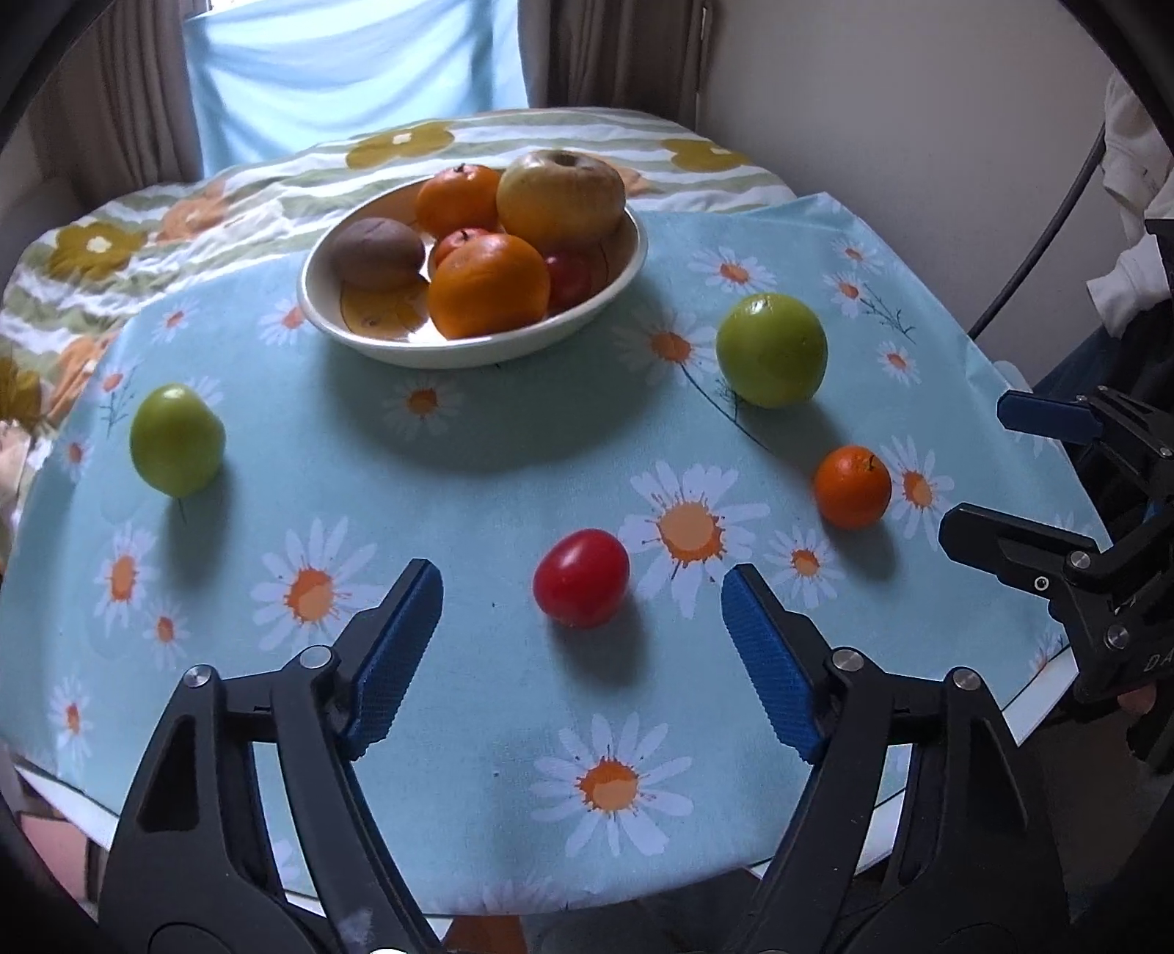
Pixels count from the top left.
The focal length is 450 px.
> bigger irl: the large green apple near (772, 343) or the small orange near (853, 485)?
large green apple
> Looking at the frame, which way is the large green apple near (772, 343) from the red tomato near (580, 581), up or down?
up
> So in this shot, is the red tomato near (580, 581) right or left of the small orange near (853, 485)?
left
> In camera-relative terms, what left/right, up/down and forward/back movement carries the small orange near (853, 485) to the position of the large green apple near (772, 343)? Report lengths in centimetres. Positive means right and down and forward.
(-2.8, -5.9, 1.9)
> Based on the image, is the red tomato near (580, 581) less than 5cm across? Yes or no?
Yes
